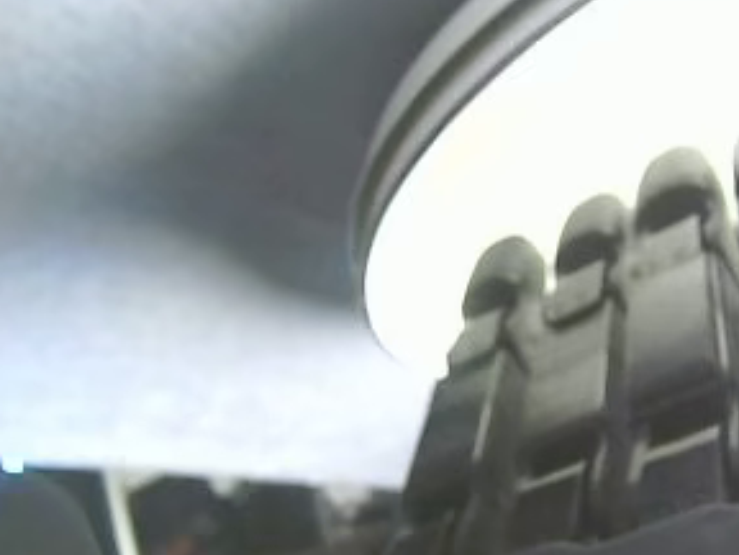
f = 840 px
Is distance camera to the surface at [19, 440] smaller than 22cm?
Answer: no
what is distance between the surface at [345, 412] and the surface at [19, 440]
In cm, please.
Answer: about 12.1cm
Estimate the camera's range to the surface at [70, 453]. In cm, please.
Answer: about 31.7cm
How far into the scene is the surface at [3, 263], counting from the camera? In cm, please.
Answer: about 23.3cm
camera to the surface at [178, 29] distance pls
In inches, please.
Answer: about 7.5in
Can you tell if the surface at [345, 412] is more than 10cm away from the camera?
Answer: yes
